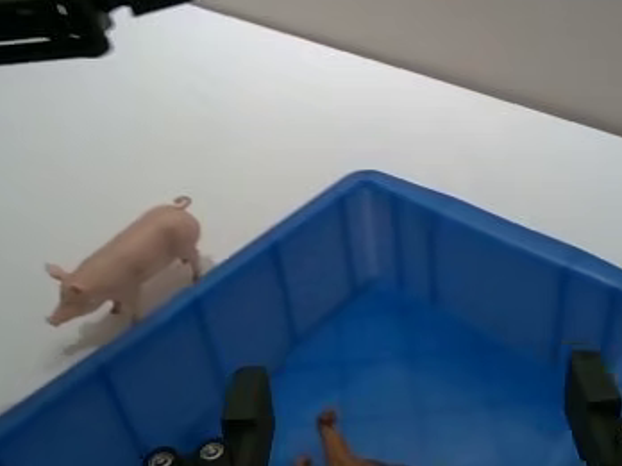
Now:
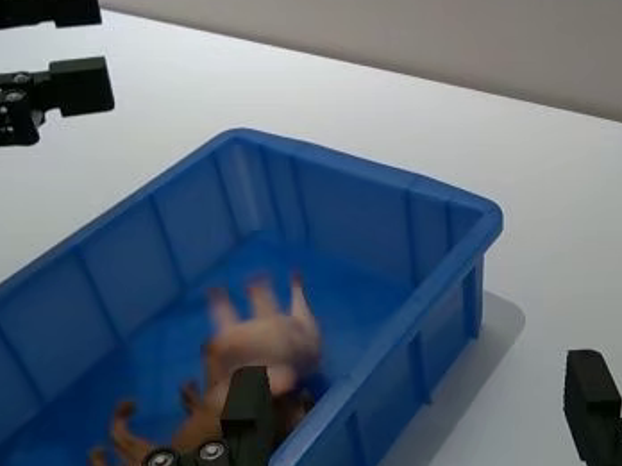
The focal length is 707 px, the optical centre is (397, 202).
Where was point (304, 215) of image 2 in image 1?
[434, 273]
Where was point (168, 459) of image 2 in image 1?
on the gripper
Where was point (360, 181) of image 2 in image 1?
[509, 249]
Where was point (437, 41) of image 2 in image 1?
[573, 77]
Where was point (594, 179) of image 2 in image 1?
out of view
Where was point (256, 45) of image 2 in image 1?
[371, 63]
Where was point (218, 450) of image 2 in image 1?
on the gripper
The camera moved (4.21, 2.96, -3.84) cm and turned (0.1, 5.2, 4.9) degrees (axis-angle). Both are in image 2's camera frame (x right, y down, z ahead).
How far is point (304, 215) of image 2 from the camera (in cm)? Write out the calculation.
Match in image 1: (434, 273)
Lens distortion: small
Corrected for the turn = (434, 273) rotated by (-0.1, -5.2, -4.9) degrees = (376, 273)
Parallax in x = 376 - 304 = 72 px
Pixels from centre = 376 - 397 = -21 px
Depth = (focal length × move right - pixels from centre × move ahead) / parallax = (707 × 4.21 - (-21) × (-3.84)) / 72 = (2976.47 - 80.64) / 72 = 2895.83 / 72 = 40.2 cm
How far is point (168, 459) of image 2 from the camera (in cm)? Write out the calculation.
Match in image 1: it moves with the camera, so can't triangulate
Depth by eye ≈ 14.6 cm
